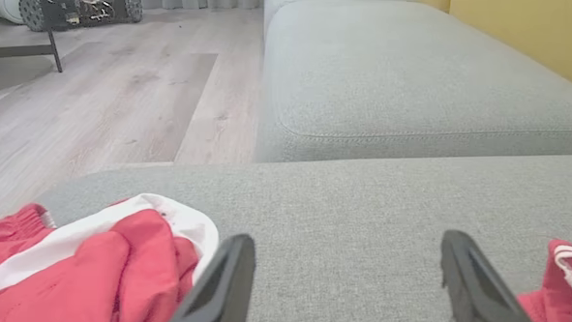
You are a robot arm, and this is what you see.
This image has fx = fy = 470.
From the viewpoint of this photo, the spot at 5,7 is 315.2 centimeters away.
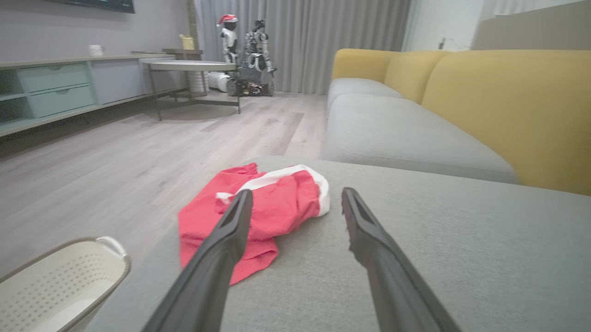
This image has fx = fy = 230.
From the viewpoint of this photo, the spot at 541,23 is 98.5 centimeters away.
